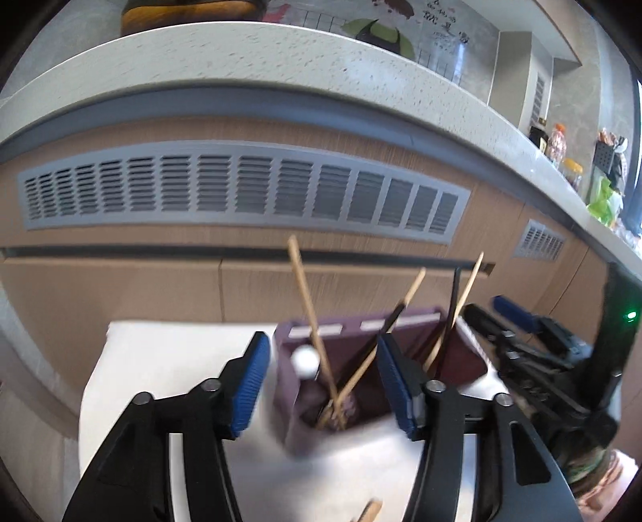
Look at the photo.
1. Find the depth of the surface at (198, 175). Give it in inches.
7.3
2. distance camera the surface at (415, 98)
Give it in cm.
16.2
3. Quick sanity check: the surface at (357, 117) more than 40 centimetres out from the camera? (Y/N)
N
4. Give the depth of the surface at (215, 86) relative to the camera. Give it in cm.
14.4
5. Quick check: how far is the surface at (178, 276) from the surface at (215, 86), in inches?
7.7
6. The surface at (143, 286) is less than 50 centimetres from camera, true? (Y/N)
Y
